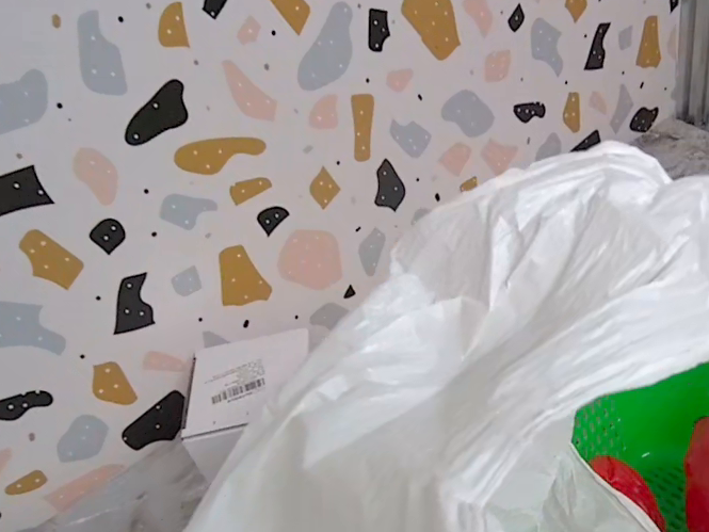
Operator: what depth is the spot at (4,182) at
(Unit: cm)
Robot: 52.4 cm.
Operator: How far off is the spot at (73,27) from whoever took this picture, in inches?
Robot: 20.4 in.
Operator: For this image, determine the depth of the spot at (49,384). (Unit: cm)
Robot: 57.6 cm.
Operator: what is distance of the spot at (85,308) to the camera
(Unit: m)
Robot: 0.572 m.
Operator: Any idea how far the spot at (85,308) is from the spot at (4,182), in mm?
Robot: 91 mm.
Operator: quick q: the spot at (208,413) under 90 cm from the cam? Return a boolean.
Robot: True
